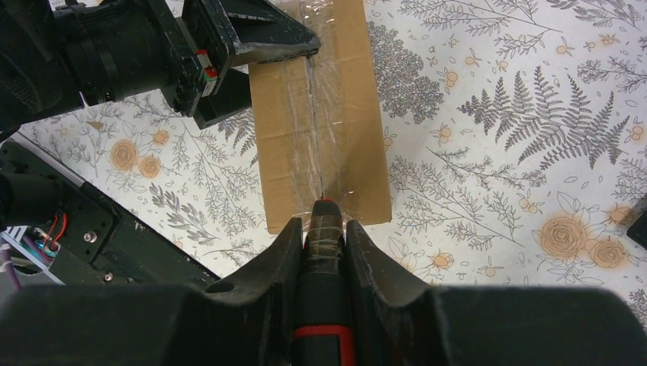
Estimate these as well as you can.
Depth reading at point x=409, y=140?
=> About 35.3 cm from the camera.
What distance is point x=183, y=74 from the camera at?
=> Depth: 21.4 cm.
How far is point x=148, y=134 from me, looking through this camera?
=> 40.7 cm, roughly.
